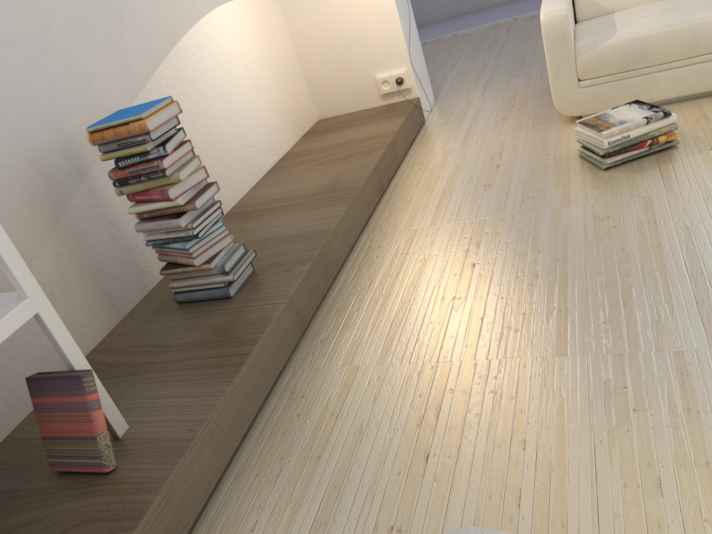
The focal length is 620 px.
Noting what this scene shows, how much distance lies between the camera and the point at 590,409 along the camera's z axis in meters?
1.48

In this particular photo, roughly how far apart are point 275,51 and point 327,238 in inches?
69.8

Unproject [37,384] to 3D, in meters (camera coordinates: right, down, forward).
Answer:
(-0.81, 0.30, 1.57)

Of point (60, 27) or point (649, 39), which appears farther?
point (649, 39)

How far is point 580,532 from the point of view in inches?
47.9

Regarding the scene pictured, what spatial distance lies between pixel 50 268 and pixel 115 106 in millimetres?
730

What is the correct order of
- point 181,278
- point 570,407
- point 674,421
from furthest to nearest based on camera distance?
point 181,278, point 570,407, point 674,421

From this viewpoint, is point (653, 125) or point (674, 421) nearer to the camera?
point (674, 421)

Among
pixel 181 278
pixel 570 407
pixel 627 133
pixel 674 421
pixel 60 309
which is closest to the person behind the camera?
pixel 674 421

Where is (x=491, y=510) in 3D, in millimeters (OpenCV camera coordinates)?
(290, 522, 1324)

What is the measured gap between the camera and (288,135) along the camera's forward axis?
372cm

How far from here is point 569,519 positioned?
4.10 ft

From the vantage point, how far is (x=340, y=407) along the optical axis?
177 centimetres

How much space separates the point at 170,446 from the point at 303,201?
149cm

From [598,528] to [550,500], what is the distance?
11 centimetres

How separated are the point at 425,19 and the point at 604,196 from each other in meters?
5.44

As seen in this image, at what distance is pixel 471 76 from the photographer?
4.56 metres

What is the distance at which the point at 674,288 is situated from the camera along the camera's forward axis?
1774 mm

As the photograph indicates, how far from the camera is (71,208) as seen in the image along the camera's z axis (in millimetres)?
2175

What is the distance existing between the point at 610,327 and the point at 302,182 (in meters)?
1.79

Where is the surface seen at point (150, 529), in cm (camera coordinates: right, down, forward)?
(-47, 59, 140)

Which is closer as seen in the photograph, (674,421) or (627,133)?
(674,421)

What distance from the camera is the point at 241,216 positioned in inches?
115
